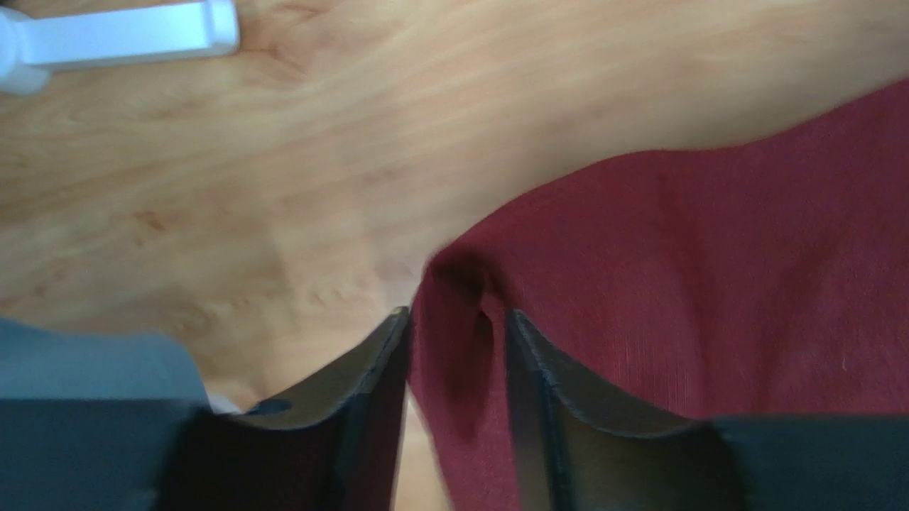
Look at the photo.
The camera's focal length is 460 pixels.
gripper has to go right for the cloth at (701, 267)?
yes
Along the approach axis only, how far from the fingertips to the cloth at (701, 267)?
about 10.3 centimeters
